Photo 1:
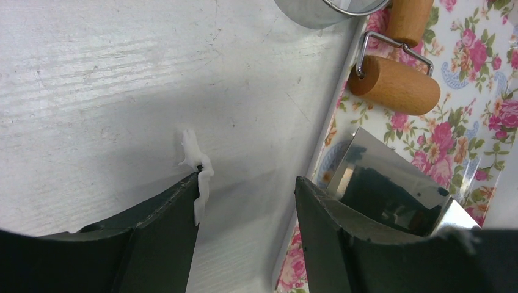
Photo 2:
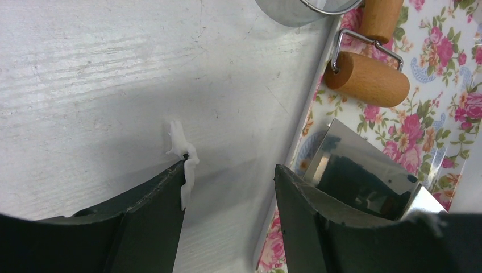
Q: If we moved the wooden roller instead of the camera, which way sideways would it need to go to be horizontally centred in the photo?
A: left
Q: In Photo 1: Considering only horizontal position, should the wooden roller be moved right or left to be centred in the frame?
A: left
